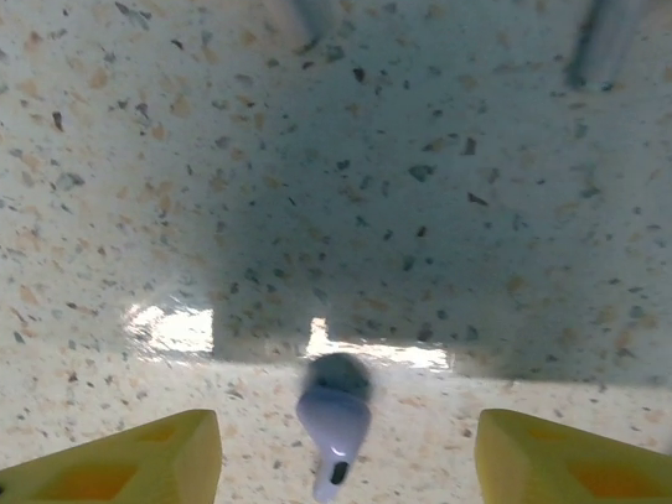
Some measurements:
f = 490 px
point (375, 370) camera depth = 10.7 centimeters
depth order point (614, 447) vs point (290, 237) - farther = point (290, 237)
point (522, 199) camera distance = 9.2 centimeters
point (164, 377) depth (from camera) = 11.3 centimeters
point (170, 172) camera range = 9.7 centimeters
